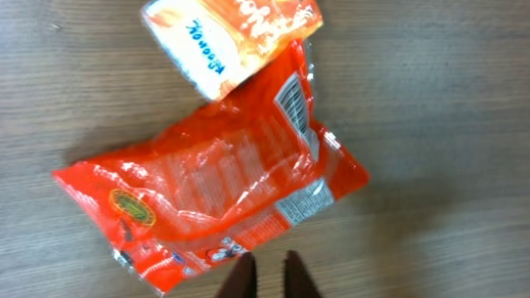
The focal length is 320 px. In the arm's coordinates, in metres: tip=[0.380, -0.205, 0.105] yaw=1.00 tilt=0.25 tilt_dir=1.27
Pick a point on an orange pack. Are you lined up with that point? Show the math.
Orange pack: pixel (194, 194)
Spot straight below the gripper: (235, 167)
Gap right in the picture: about -0.022 m
Gap up in the picture: about -0.015 m
Picture right, in the arm's axes = (cos(yaw), sin(yaw)) = (cos(1.00), sin(1.00)) = (0.540, 0.841)
Picture up, in the arm's axes = (-sin(yaw), cos(yaw)) = (-0.841, 0.540)
Move = gap right * picture right + gap up * picture up = -0.022 * (0.540, 0.841) + (-0.015) * (-0.841, 0.540) = (0.001, -0.027) m
Goal = tip + move = (0.380, -0.205) + (0.001, -0.027) = (0.381, -0.232) m
Length of the move = sqrt(0.001^2 + (-0.027)^2) = 0.027 m
Lined up (within 0.02 m)? 0.027 >= 0.02, so no
